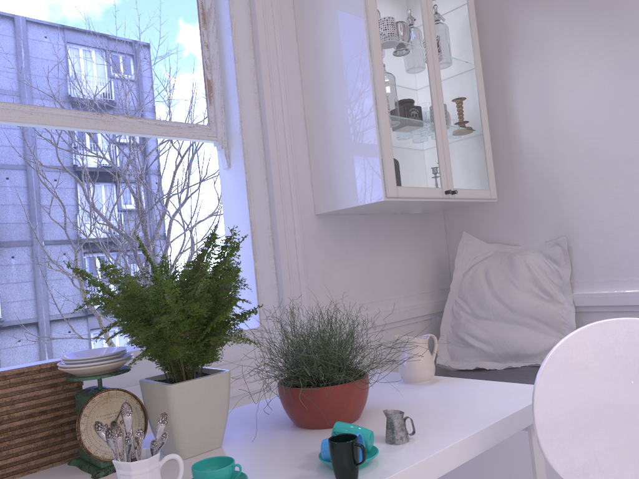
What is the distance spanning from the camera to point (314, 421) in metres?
1.34

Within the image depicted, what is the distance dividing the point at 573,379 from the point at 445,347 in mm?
1545

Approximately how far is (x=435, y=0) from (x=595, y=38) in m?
0.71

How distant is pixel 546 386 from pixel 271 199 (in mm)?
1365

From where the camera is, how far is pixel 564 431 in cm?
110

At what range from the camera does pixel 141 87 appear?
203cm

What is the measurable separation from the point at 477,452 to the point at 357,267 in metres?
1.34

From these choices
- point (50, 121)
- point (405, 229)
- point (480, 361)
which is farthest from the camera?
point (405, 229)

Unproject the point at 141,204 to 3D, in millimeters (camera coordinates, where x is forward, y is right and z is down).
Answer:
(3614, -1163, -226)

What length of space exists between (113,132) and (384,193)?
3.25 feet

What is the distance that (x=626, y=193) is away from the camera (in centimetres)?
233

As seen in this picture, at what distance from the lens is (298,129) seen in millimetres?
2332

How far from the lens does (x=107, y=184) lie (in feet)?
17.0

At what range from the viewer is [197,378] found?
1239 millimetres

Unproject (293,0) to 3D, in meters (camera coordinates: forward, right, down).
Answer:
(2.39, -0.11, -1.03)

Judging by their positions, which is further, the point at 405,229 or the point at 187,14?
the point at 405,229

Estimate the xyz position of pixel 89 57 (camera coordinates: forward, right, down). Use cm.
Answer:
(190, -79, -63)

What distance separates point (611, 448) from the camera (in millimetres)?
1128

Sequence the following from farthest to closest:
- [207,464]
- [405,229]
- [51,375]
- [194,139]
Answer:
[405,229] → [194,139] → [51,375] → [207,464]

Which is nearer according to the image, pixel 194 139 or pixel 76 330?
pixel 194 139

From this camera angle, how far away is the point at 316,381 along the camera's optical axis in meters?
1.37

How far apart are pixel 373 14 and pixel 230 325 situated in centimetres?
140

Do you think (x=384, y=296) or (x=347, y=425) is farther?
(x=384, y=296)
